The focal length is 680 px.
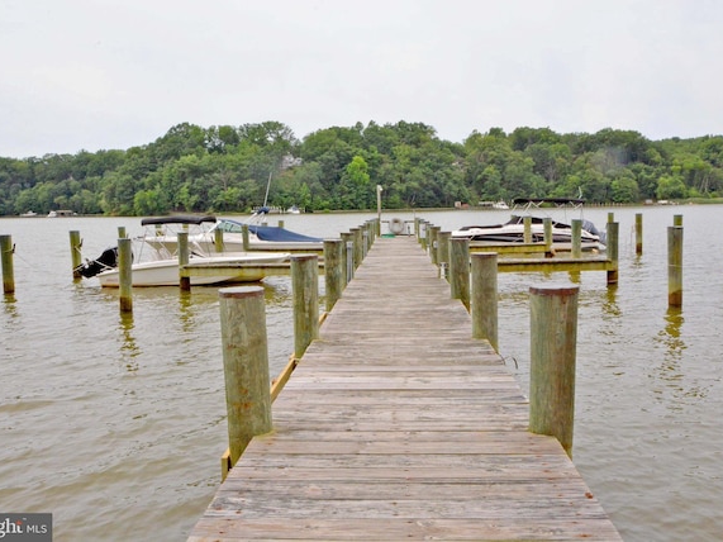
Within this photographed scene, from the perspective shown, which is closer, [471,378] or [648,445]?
[471,378]

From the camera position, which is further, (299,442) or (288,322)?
(288,322)

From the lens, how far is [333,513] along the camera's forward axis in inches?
130

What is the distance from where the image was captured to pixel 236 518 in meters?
3.27

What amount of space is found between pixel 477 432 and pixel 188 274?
1394 centimetres

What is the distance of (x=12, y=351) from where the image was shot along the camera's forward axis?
1176 centimetres

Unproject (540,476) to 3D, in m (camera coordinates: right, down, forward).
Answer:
(0.96, 1.10, 3.63)

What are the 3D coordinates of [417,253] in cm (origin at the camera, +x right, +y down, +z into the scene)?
(146, -45, 1780)

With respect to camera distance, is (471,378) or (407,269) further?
(407,269)

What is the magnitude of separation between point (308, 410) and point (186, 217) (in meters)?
16.4

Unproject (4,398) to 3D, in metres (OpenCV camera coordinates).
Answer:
(-4.58, 1.63, 8.78)

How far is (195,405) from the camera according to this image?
26.7 feet

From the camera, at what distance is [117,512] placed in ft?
18.2

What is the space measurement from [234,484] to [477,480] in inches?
51.1

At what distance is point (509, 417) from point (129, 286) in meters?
11.9

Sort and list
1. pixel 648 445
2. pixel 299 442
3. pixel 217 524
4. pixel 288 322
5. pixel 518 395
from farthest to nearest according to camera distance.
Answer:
pixel 288 322, pixel 648 445, pixel 518 395, pixel 299 442, pixel 217 524

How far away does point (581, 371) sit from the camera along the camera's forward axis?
9292 millimetres

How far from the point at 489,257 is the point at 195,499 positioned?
141 inches

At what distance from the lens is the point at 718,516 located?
5.18 meters

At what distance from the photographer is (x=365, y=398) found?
5.13 metres

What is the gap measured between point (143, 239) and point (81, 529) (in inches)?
600

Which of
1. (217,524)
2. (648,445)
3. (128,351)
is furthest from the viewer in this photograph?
(128,351)

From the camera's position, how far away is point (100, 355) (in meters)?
11.2
